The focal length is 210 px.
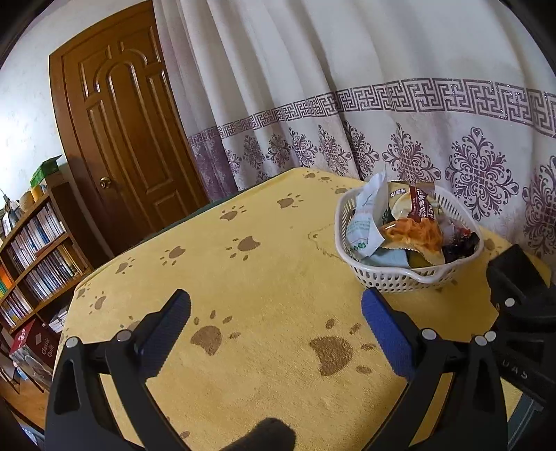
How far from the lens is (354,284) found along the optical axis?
0.24 m

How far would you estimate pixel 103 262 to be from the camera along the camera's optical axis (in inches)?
39.99

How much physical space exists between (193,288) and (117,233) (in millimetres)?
1215

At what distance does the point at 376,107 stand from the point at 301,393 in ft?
1.46

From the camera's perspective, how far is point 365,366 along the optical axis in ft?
0.52

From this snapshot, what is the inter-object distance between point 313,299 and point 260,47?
2.233 feet

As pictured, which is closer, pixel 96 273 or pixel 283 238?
pixel 283 238

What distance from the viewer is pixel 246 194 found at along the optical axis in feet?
1.85

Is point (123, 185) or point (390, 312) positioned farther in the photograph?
point (123, 185)

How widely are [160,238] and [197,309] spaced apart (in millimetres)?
302

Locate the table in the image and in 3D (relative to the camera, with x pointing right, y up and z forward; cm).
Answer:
[264,277], at (-1.7, -6.9, 29.7)

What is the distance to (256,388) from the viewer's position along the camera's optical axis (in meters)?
0.17

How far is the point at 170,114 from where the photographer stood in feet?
3.39

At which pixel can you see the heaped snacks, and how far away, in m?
(413, 232), 0.160 m

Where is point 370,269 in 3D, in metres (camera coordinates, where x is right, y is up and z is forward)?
(0.079, -0.034, 0.164)

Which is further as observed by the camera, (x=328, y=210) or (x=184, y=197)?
(x=184, y=197)

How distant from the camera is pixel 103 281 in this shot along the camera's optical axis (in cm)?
39.5

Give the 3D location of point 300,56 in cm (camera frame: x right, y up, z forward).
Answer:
(5.2, 36.2, 33.6)

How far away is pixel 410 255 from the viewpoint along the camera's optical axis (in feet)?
0.61

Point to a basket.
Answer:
[409, 277]
